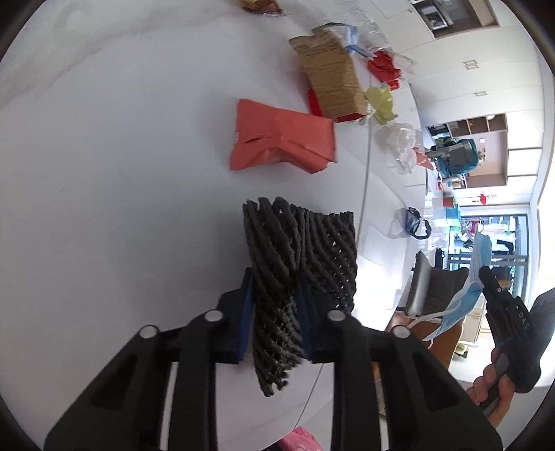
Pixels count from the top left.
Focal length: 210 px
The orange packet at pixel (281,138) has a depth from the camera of 12.5 centimeters.
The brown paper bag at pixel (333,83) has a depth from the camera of 14.7 centimeters.
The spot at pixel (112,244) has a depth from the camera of 9.3 centimeters.
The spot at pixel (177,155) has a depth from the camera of 11.5 centimeters.
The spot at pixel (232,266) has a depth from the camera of 13.4 centimeters.
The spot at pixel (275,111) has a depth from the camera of 12.5 centimeters.
